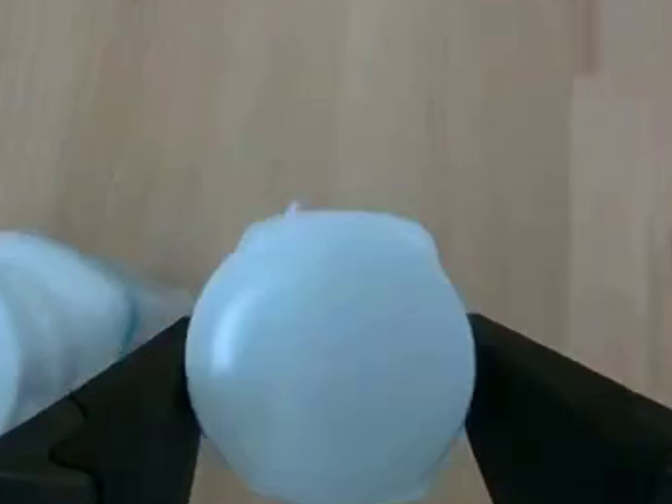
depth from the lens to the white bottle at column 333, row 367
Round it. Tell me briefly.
About 8 centimetres.
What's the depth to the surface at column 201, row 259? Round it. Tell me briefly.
Estimated at 17 centimetres.
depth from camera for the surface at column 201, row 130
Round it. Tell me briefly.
The depth is 18 centimetres.
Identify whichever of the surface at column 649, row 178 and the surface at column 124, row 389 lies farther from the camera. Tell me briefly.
It's the surface at column 649, row 178.
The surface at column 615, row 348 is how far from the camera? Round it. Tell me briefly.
30 centimetres from the camera.
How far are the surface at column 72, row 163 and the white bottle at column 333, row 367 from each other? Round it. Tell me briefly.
Around 13 centimetres.
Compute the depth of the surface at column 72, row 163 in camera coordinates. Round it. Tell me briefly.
The depth is 18 centimetres.
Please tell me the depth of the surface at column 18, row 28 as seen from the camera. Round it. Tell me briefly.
That's 19 centimetres.
